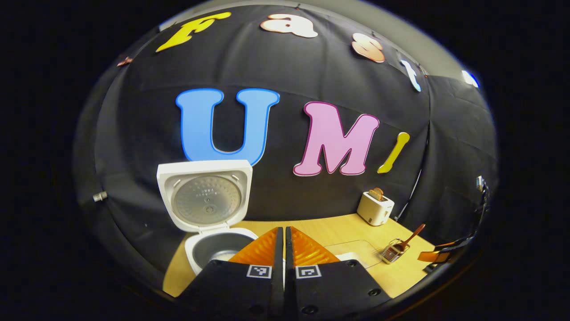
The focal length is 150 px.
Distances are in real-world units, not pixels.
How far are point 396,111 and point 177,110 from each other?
898 mm

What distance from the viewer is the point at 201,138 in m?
0.390

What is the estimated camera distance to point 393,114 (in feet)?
1.591

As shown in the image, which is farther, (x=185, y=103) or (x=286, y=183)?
(x=286, y=183)

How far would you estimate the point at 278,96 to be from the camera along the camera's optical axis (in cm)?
38.7

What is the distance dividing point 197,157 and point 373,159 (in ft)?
2.366

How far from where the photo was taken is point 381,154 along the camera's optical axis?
566 mm

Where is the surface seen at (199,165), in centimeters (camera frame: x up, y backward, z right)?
(-0.4, -27.4, -18.7)

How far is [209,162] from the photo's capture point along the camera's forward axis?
294 millimetres

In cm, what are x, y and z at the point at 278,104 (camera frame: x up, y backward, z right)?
(20.4, -40.0, -1.9)

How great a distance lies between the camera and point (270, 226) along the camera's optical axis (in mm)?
641

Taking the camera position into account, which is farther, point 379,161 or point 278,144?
point 379,161

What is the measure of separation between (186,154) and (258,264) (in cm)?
46.4

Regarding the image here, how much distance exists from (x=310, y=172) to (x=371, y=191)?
1.523 feet

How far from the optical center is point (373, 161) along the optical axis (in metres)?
0.574

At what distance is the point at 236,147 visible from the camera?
17.04 inches

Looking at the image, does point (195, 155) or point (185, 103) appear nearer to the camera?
point (185, 103)

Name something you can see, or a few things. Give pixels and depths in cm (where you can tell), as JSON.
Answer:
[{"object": "wire chopstick holder", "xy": [392, 253]}, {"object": "table", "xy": [329, 232], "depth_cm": 62.6}, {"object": "clear container", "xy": [352, 249]}, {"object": "white toaster", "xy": [375, 208], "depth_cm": 63.6}, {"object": "rice cooker", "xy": [213, 247], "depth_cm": 33.1}, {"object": "wooden spoon", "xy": [412, 236]}]
